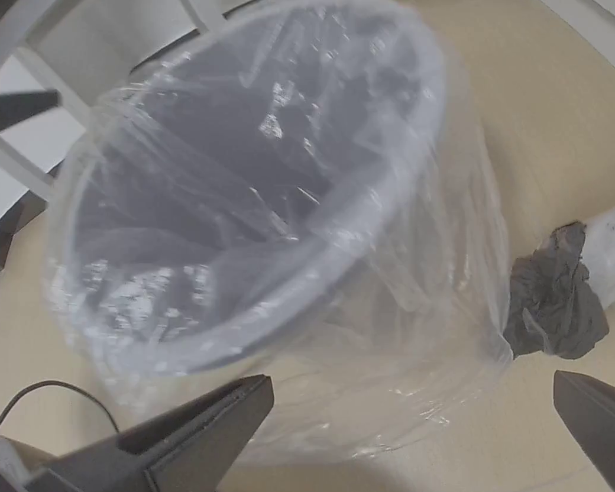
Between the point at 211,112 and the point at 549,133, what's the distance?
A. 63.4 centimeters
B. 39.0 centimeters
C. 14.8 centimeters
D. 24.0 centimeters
B
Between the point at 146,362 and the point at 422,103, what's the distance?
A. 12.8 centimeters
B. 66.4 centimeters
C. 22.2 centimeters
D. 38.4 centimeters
A
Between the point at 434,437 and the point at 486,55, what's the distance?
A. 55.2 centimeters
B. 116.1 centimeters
A
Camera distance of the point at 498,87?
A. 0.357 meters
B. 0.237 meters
A
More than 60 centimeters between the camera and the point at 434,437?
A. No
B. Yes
A
